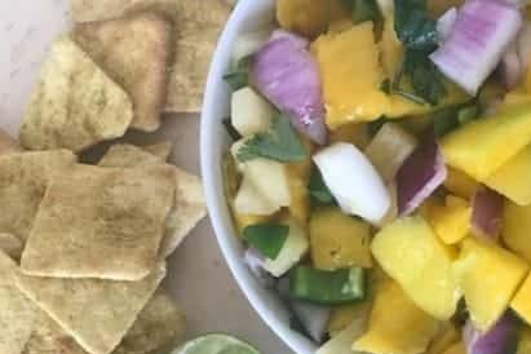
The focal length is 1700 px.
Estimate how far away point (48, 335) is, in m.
0.543
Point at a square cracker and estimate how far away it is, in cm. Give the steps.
Position in the image: (101, 224)
Edges: (22, 259), (173, 191)
Span in the image = √((173 - 22)² + (259 - 191)²) = 166 px
Real span ≈ 5.2 cm
Depth = focal length · real span / span in the image = 1700 · 5.2 / 166 = 53.3 cm
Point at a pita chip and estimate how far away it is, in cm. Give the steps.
Position in the image: (74, 102)
Edges: (45, 149), (96, 63)
Span in the image = √((96 - 45)² + (149 - 63)²) = 100 px
Real span ≈ 3.2 cm
Depth = focal length · real span / span in the image = 1700 · 3.2 / 100 = 54.4 cm
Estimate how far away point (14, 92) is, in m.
0.559
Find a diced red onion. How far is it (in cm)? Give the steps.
Position in the image: (292, 82)
Edges: (273, 32), (321, 144)
Span in the image = √((321 - 273)² + (144 - 32)²) = 122 px
Real span ≈ 3.4 cm
Depth = focal length · real span / span in the image = 1700 · 3.4 / 122 = 47.4 cm
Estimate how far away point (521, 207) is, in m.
0.473
